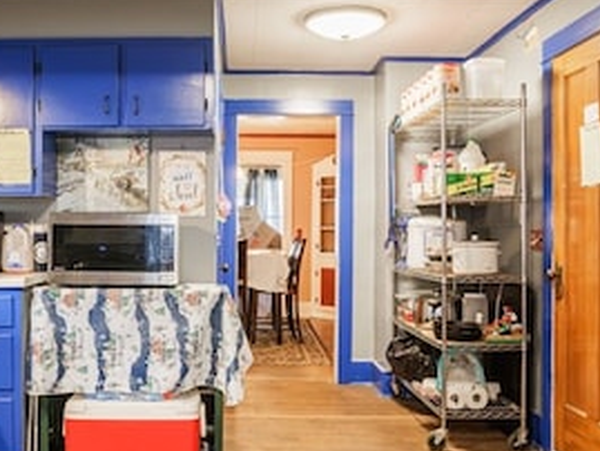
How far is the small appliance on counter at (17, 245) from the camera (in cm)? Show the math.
Edge pixels: (17, 223), (17, 273)
Real span ≈ 25.8 cm
Span in the image = 273 - 223 = 50 px
Focal length ≈ 650 px
Depth = focal length × real span / span in the image = 650 × 25.8 / 50 = 335.4 cm
